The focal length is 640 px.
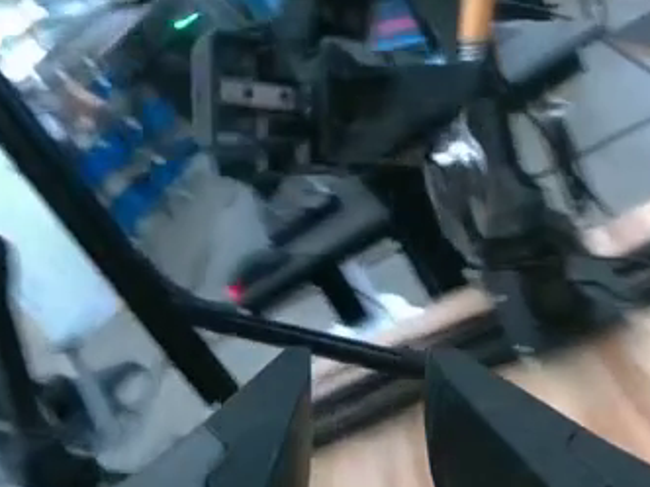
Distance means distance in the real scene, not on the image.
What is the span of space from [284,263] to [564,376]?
53.6cm

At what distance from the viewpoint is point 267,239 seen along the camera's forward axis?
3.684 ft

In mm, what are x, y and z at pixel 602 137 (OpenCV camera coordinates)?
(1277, -486, 2989)

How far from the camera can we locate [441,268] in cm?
109.4

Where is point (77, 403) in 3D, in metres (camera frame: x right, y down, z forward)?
(-0.790, 0.512, 1.981)

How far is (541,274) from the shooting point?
24.58 inches

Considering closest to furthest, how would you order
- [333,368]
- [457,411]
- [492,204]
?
1. [457,411]
2. [492,204]
3. [333,368]

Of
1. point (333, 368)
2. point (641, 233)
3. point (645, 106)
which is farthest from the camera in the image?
point (645, 106)

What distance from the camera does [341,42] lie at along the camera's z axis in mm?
309

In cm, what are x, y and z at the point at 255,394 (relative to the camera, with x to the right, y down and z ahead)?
(-0.9, 2.0, 8.4)

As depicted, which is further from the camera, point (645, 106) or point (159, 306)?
point (645, 106)

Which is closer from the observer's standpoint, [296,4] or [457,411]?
[457,411]

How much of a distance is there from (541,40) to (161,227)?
15.799 feet

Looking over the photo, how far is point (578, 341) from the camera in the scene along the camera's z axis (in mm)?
639

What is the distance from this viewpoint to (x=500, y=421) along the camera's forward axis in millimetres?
75

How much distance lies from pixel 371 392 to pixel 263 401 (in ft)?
2.16

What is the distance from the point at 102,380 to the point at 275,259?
49.00 inches

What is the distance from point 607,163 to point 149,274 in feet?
8.45

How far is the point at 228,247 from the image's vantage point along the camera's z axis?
4.065 feet

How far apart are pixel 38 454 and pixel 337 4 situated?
629 mm

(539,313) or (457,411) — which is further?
(539,313)

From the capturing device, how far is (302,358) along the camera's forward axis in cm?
9.7

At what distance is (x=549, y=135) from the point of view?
57.93 inches
